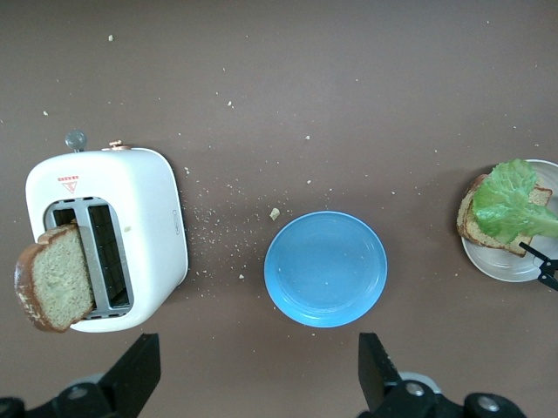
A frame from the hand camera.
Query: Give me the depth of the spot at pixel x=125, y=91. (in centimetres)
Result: Roughly 51.6 centimetres from the viewpoint.
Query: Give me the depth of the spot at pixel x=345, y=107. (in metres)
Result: Estimated at 0.518 metres.
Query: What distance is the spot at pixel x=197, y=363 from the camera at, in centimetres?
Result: Somewhere near 60.4 centimetres.
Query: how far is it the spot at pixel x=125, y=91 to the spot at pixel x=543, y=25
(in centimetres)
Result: Close to 63.1 centimetres.
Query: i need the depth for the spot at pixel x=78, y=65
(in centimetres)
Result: Somewhere near 50.9 centimetres.
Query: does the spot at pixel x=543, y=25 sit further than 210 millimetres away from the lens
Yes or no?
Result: Yes.
